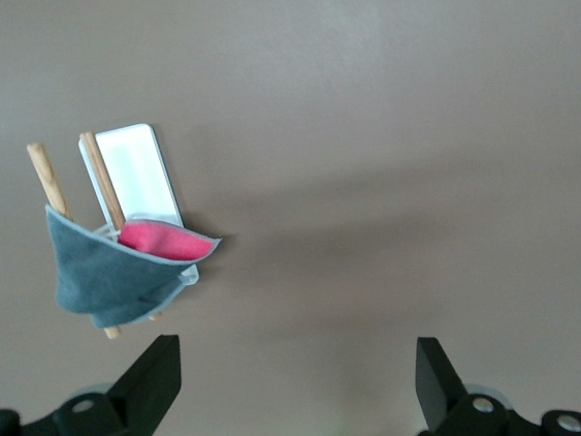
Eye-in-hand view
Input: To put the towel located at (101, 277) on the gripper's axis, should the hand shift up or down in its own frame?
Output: down
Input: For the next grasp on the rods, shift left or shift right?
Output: left
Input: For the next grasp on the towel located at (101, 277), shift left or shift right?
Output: left
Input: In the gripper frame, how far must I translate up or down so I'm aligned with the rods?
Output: up by 5.6 centimetres
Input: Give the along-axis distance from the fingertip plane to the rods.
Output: 27.2 centimetres
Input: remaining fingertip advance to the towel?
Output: 28.2 centimetres
